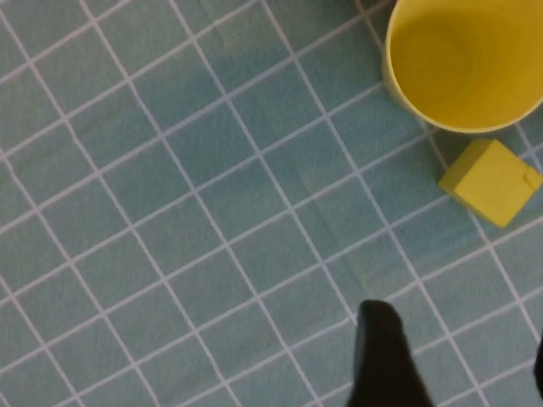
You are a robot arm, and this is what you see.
estimated depth of pixel (499, 57) (mm) = 281
3D distance between pixel (240, 329) and pixel (352, 114) (mm) = 153
range to pixel (352, 114) (mm) = 313
